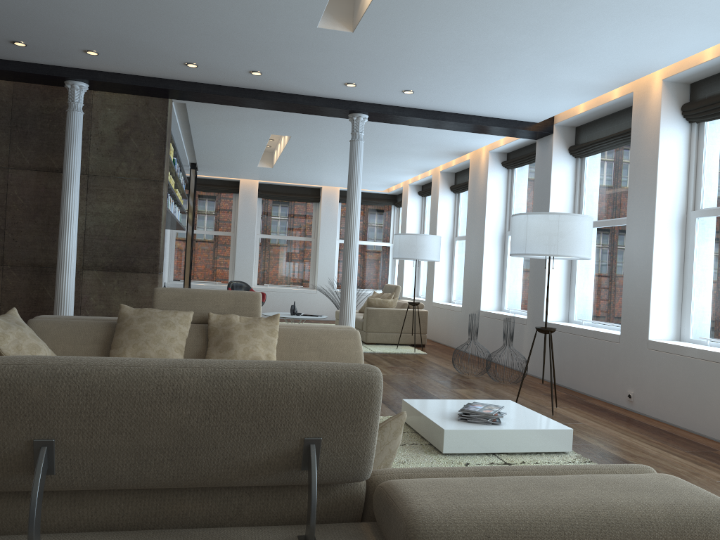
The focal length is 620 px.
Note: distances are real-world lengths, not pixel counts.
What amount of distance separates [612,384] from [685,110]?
2.62 m

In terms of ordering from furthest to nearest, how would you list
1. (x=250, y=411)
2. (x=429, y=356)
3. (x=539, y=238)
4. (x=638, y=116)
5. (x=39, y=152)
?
(x=429, y=356)
(x=39, y=152)
(x=638, y=116)
(x=539, y=238)
(x=250, y=411)

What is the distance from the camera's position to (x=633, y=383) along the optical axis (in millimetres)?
5715

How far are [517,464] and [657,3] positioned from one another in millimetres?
3097

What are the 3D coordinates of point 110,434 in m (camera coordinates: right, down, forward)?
(-0.47, 0.31, 1.17)

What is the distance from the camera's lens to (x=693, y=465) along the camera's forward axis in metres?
4.05

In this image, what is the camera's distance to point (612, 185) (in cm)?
679

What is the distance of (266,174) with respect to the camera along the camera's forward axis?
12.5m

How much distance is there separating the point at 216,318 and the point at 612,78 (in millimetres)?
4042

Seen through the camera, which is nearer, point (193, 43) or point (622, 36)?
point (622, 36)

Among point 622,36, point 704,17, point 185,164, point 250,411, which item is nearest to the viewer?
point 250,411

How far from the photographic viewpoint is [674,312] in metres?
5.61

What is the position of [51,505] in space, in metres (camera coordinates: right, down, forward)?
(-0.61, 0.46, 1.23)

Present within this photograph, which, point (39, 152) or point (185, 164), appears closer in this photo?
point (39, 152)

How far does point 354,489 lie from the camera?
1.38 metres

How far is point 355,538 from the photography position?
128cm

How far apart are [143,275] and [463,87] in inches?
153

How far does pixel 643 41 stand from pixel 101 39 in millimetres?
4384

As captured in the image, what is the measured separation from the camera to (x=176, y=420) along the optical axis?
1.19 meters

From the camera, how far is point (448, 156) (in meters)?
9.64

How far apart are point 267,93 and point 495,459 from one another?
4.47m

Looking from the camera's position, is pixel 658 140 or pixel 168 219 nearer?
pixel 658 140

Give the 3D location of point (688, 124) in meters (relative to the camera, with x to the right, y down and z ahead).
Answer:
(2.97, -1.32, 5.63)
